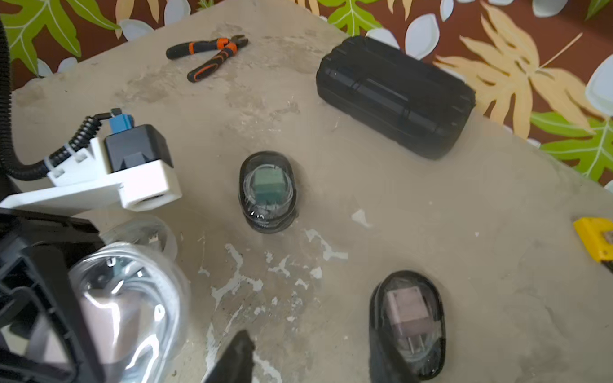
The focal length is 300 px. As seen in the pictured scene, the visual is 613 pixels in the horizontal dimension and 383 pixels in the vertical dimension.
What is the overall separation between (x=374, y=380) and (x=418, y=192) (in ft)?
1.298

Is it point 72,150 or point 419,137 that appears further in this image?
point 419,137

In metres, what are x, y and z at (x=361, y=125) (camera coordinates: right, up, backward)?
(0.095, 0.107, -0.517)

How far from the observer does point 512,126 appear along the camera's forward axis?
54.8 centimetres

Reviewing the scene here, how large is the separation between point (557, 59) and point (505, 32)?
0.275 ft

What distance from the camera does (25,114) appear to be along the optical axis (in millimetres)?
481

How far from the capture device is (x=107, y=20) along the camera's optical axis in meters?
0.595

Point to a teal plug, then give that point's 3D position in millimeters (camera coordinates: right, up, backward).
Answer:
[266, 190], at (-53, 2, -400)

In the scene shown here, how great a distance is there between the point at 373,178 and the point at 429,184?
8.7 cm

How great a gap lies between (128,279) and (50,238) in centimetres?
4.8

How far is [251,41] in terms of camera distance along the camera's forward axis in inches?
24.37

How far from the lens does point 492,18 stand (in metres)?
0.471

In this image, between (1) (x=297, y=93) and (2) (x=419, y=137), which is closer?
(2) (x=419, y=137)

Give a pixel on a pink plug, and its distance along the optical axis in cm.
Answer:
(408, 321), 33.2 cm

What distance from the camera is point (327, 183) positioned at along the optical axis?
17.78 inches

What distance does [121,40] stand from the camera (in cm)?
63.8

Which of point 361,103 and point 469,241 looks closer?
point 469,241

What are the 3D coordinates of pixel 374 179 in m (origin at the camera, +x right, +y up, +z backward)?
(0.104, 0.018, -0.461)

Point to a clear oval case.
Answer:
(121, 317)

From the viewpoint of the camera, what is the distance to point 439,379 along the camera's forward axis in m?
0.335
